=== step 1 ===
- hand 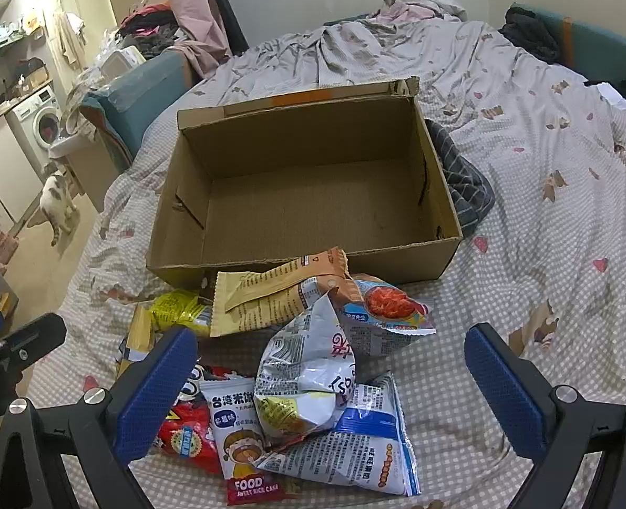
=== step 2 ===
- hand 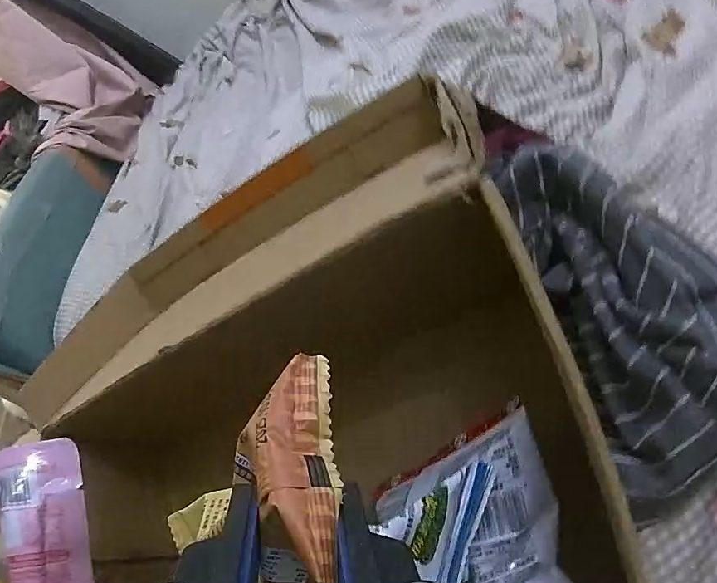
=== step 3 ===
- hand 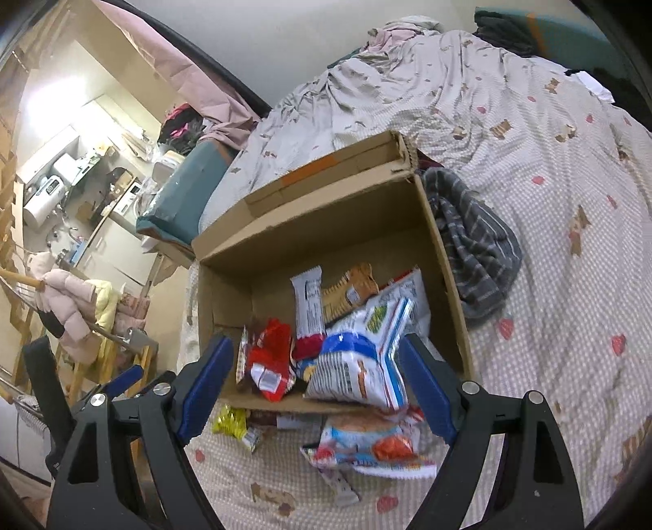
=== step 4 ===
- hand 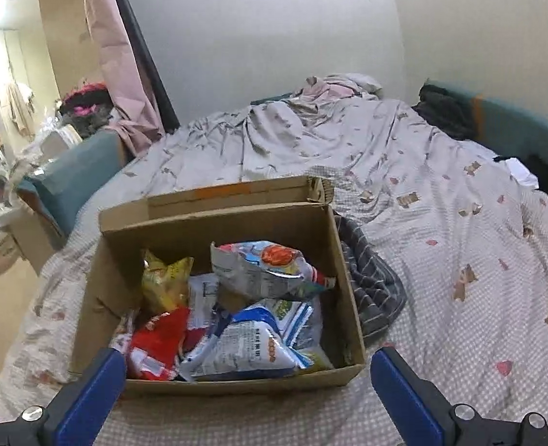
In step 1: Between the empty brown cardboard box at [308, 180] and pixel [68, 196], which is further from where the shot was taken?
Pixel [68, 196]

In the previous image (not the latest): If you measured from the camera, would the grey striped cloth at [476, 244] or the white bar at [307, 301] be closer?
The grey striped cloth

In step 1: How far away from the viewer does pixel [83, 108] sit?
0.473 meters

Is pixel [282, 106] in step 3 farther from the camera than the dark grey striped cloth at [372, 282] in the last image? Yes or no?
Yes

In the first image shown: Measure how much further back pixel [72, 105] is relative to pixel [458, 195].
0.361 meters

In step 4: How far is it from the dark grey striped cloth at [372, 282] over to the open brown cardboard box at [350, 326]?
0.111 meters

